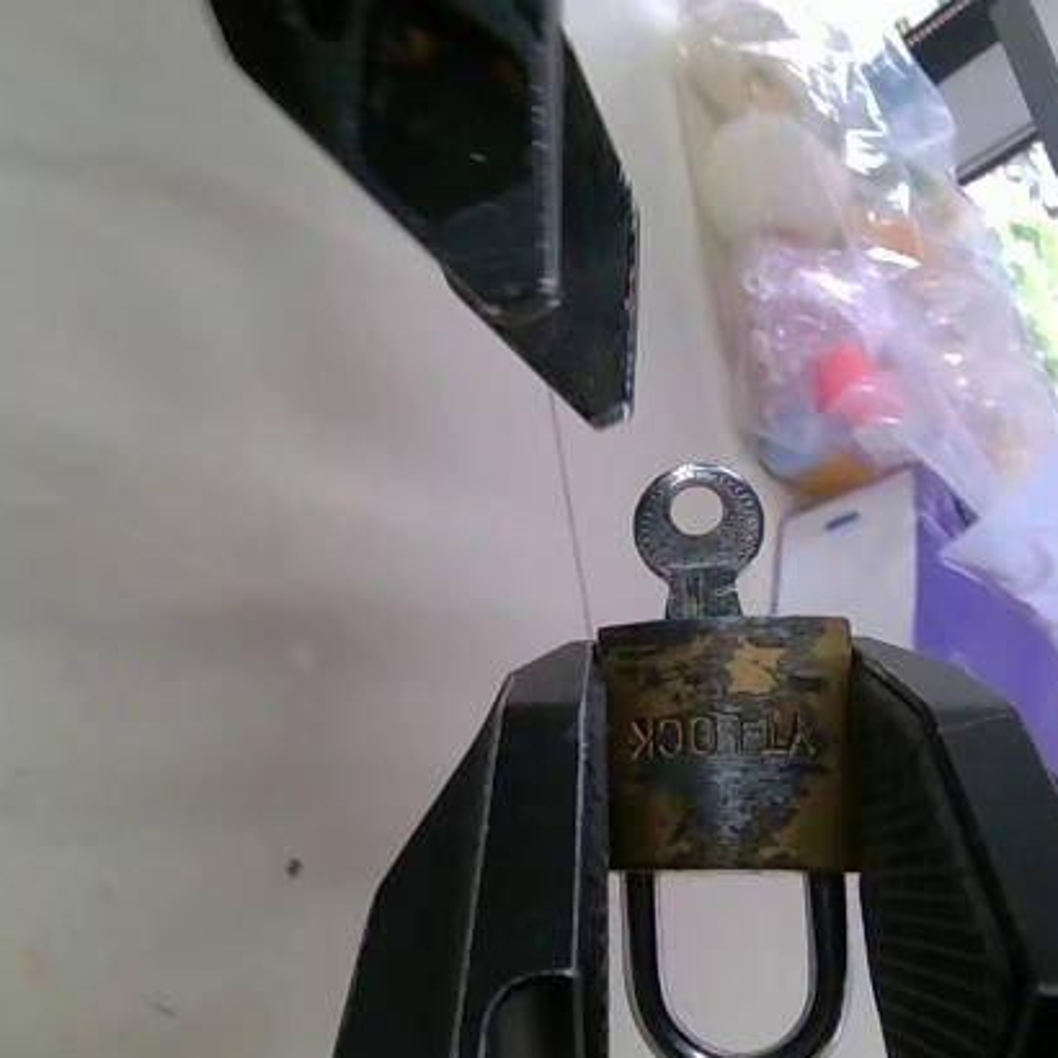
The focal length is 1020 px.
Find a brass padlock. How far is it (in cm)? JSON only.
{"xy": [726, 708], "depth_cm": 9.1}
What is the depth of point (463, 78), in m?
0.072
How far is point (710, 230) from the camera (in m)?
0.483
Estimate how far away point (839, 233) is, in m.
0.475
